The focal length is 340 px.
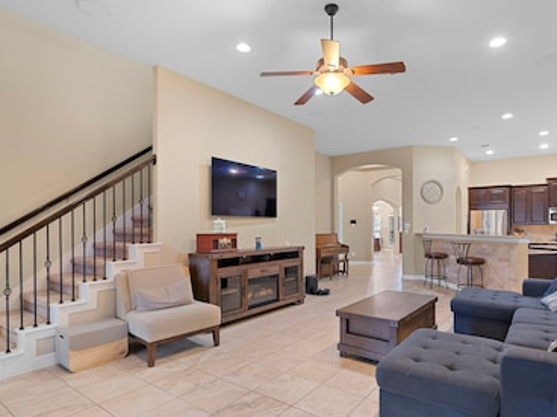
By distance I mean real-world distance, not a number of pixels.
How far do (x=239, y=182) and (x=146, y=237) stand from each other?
1503 mm

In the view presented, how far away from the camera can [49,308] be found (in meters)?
3.61

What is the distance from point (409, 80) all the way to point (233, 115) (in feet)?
8.38

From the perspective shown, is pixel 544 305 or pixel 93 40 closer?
pixel 544 305

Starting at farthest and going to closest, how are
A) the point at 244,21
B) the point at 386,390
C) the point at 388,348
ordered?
the point at 244,21
the point at 388,348
the point at 386,390

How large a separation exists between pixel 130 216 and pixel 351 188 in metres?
7.46

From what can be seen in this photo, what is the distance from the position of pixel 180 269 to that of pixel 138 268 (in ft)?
1.49

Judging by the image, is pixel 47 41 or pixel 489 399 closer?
pixel 489 399

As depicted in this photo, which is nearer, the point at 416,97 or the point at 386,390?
the point at 386,390

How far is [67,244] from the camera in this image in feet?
15.6

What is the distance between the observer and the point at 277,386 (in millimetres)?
2668

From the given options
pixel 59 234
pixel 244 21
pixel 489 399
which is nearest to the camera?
pixel 489 399

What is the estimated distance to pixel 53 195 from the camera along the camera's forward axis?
4.60 meters

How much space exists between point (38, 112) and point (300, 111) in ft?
11.4

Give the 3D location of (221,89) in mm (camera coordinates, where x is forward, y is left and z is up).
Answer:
(5056, 735, 1656)

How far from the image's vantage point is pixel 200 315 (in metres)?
3.55

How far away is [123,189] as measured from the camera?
16.5ft

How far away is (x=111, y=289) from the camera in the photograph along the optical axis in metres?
3.76

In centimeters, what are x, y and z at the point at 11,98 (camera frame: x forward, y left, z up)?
(428, 291, 119)

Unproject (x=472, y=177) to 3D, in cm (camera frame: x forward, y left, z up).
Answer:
(967, -597, 92)

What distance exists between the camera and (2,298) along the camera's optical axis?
13.4 feet

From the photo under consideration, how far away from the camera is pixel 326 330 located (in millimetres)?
4001

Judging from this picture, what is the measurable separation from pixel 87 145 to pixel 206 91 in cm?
173
